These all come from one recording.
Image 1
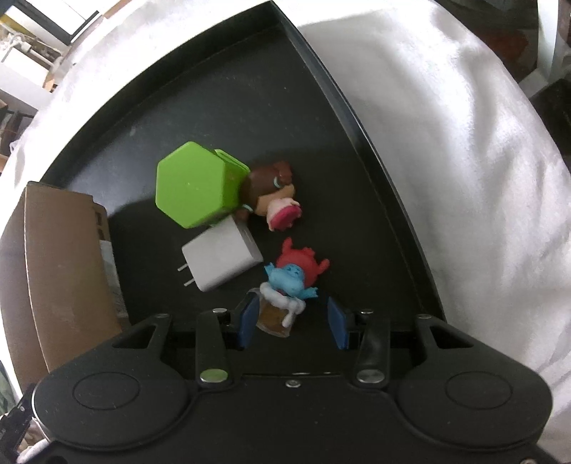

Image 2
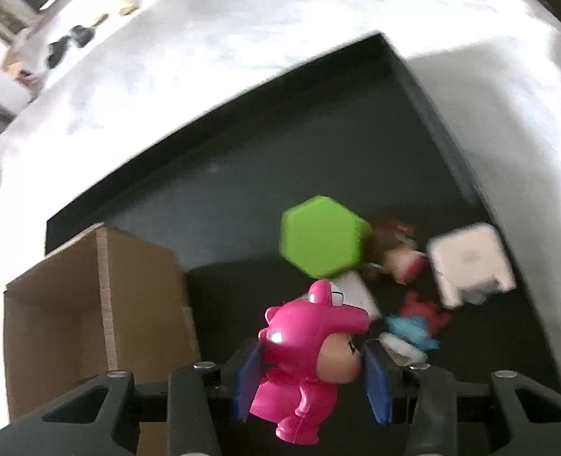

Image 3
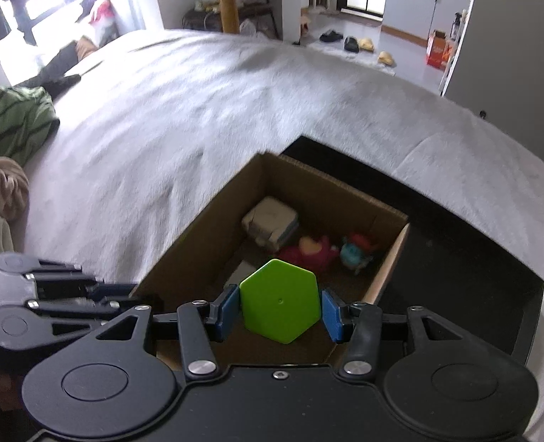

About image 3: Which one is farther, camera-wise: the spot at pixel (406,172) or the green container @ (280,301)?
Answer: It's the spot at pixel (406,172).
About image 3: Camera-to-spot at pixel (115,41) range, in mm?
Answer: 922 mm, roughly.
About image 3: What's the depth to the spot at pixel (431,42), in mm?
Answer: 1419 mm, roughly.
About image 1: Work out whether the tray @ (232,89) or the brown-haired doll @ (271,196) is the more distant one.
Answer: The more distant is the tray.
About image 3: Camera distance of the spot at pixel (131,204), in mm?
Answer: Maybe 346 mm.
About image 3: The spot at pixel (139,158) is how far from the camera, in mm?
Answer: Maybe 399 mm.
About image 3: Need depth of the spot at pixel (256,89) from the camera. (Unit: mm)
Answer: It's 503 mm away.
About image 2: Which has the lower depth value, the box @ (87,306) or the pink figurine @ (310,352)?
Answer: The pink figurine, it seems.
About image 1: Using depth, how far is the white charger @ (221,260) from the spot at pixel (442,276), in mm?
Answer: Best guess: 141 mm.
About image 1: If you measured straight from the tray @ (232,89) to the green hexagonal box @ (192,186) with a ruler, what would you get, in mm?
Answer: 117 mm
